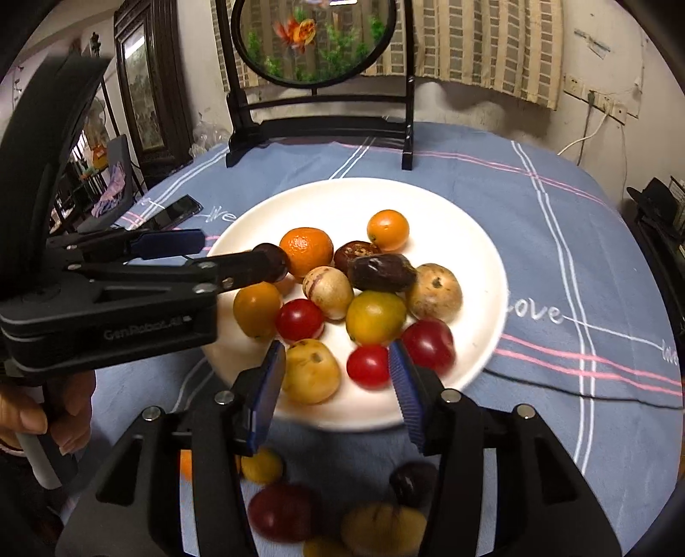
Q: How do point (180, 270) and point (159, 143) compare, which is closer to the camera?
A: point (180, 270)
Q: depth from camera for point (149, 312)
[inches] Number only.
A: 2.6
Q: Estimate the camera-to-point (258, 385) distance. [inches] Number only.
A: 3.2
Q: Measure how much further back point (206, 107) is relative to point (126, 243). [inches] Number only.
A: 40.5
